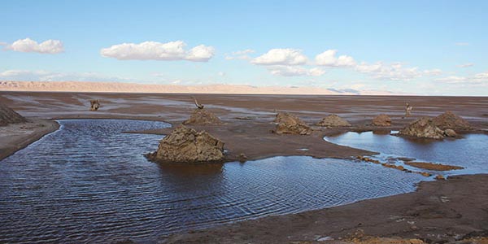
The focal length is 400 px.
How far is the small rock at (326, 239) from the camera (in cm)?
803.1
